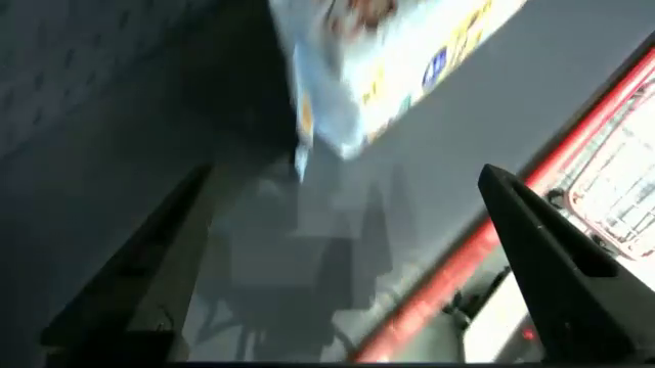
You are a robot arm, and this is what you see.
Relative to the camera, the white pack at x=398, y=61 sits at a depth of 18.5 centimeters.
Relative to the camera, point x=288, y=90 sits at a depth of 28.9 centimeters.
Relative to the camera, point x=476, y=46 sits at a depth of 26.9 centimeters.
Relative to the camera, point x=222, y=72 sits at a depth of 29.6 centimeters.
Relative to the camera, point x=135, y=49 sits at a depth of 28.8 centimeters.
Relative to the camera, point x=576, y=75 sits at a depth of 25.7 centimeters.
